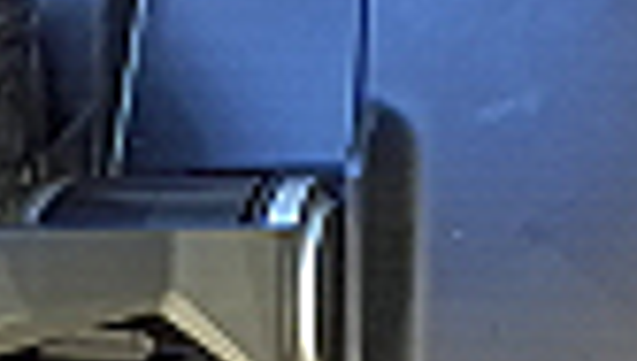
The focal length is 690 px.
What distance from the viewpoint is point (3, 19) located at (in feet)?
1.151

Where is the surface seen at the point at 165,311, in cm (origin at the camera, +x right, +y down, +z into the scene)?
(-5.8, 4.9, 25.8)

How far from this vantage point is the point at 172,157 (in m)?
0.482

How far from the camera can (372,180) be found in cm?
39.9

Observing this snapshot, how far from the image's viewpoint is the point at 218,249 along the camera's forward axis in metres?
0.285

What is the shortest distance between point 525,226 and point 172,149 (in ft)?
0.798

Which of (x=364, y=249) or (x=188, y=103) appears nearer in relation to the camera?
(x=364, y=249)

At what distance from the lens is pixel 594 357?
35.9 centimetres

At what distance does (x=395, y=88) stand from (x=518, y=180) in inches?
3.51

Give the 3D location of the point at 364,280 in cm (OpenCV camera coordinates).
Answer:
(2.6, 5.6, 38.7)

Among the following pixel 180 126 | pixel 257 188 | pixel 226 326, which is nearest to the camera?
pixel 226 326

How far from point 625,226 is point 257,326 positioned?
205 mm

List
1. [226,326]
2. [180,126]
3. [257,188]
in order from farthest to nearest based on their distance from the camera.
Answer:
[180,126]
[257,188]
[226,326]

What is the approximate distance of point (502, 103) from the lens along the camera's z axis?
1.298 ft

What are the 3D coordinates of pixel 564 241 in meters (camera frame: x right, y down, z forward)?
(0.133, 0.034, 0.373)

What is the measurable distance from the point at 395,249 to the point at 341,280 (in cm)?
4.5

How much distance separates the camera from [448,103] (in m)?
0.402

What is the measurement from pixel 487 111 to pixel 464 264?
8.9 centimetres

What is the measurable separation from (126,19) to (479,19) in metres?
0.255

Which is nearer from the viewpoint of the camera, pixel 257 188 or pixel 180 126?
pixel 257 188

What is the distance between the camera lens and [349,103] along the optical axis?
44.7 cm

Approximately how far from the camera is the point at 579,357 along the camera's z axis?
1.182 feet

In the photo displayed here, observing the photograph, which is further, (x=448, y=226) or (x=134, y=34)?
(x=134, y=34)
